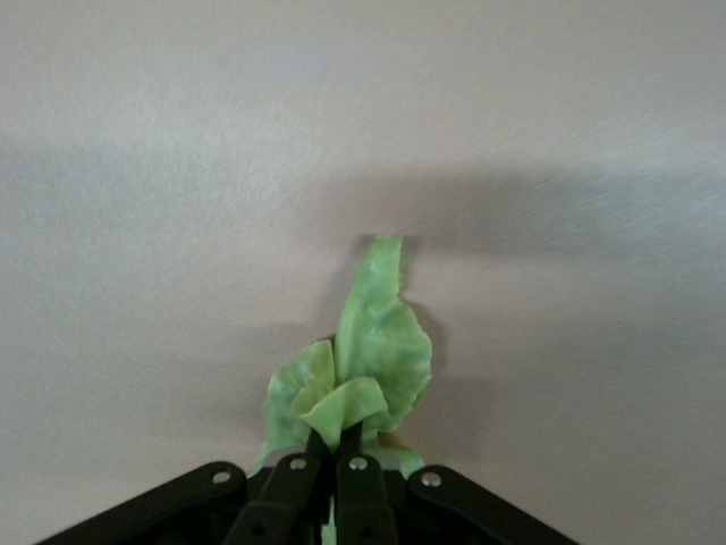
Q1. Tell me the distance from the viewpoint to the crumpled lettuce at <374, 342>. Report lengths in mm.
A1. 153 mm

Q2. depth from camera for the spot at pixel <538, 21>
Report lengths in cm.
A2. 14.1 cm

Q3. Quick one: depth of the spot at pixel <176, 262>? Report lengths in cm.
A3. 16.3 cm

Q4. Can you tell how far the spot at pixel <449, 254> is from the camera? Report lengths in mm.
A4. 157 mm

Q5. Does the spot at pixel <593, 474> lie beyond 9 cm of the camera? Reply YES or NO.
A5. YES

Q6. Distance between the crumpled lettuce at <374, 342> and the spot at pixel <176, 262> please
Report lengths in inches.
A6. 3.1 in

